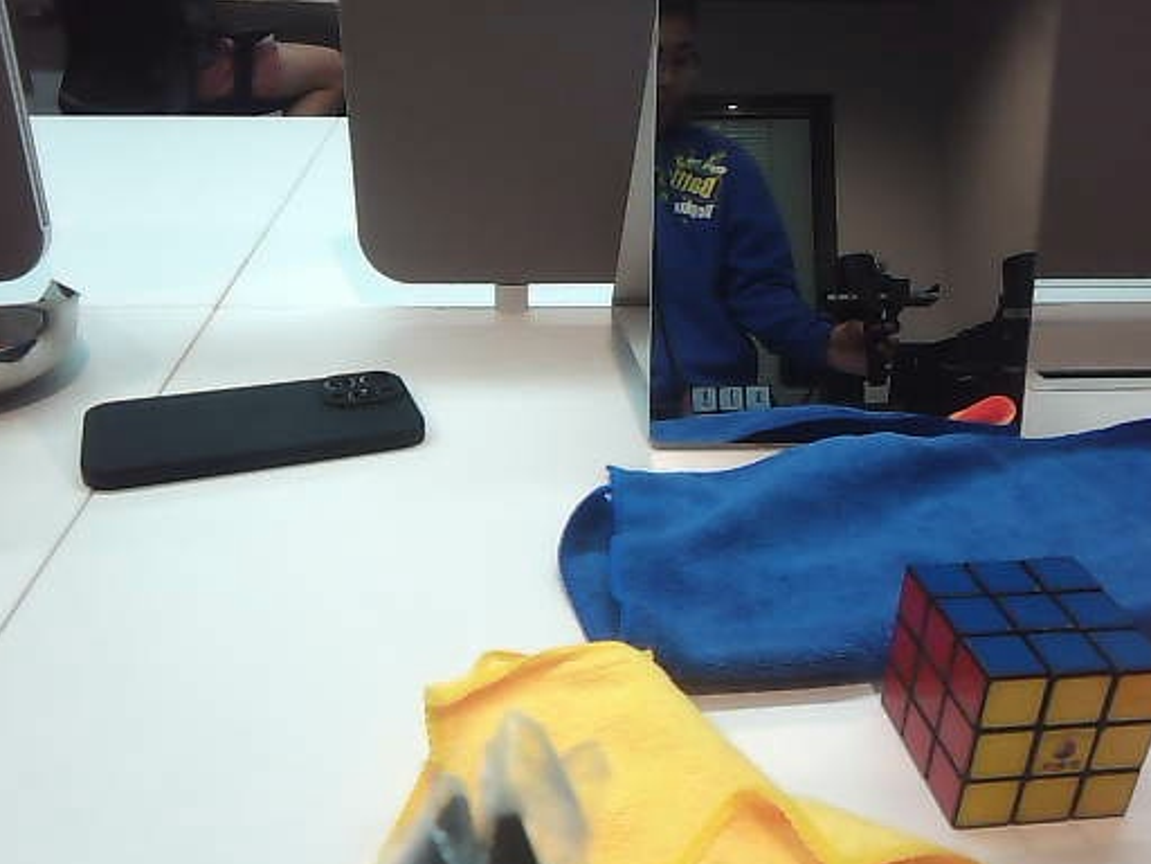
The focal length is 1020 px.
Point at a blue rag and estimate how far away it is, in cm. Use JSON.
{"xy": [754, 574], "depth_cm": 40.6}
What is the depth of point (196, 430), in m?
0.512
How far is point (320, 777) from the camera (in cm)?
32.2
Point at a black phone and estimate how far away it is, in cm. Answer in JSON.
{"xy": [189, 435], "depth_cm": 50.7}
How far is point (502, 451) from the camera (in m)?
0.521
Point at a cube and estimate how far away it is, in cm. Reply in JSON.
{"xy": [1023, 689], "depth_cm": 28.6}
